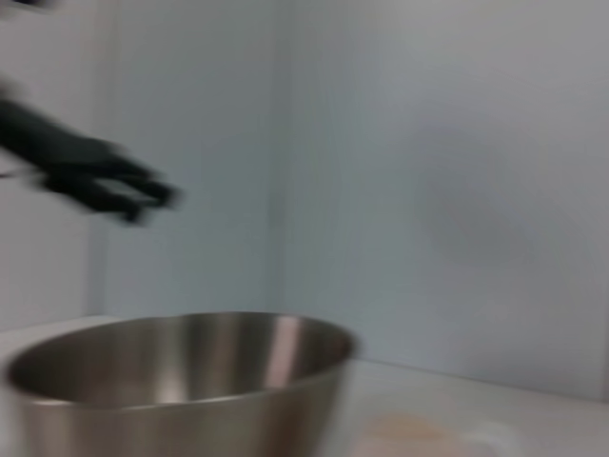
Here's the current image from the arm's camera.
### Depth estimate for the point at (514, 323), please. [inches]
21.8 inches.

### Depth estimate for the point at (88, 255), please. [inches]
37.9 inches.

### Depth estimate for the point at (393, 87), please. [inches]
24.7 inches.

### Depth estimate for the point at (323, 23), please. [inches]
27.0 inches.

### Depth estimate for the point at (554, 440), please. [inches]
17.8 inches.

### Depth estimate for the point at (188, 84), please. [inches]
32.4 inches.

